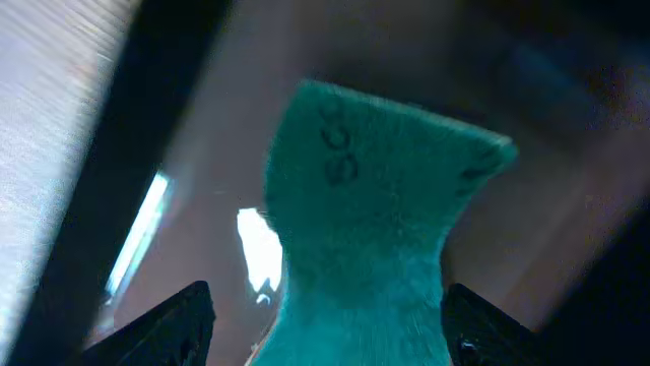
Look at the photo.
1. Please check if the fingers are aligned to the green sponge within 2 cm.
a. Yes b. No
b
